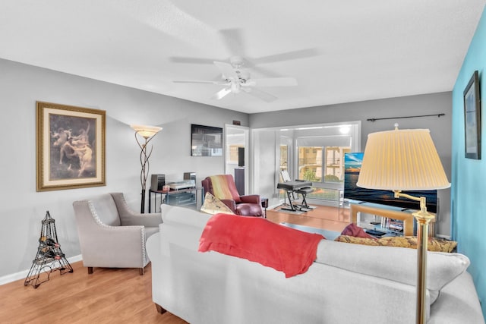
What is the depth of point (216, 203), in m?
2.624
